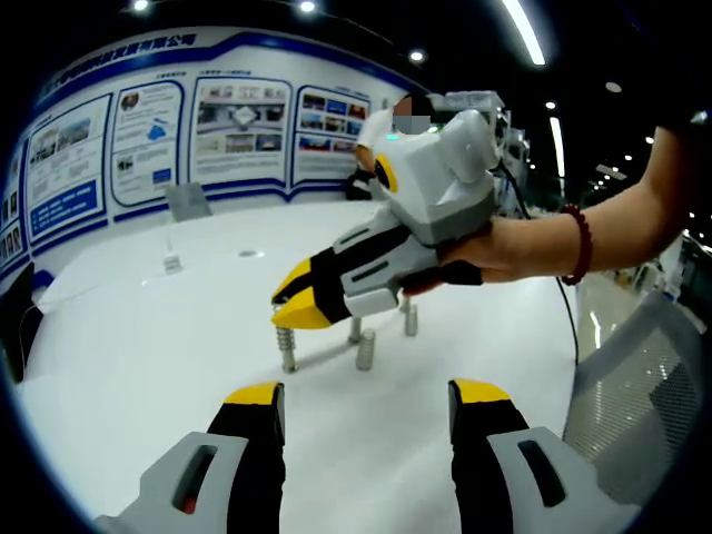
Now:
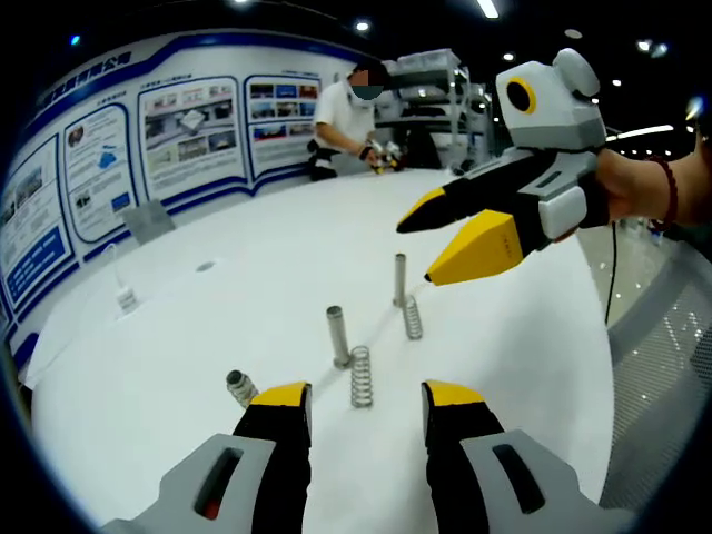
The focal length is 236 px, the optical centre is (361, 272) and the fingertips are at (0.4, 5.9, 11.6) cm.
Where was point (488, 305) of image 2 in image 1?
[473, 321]
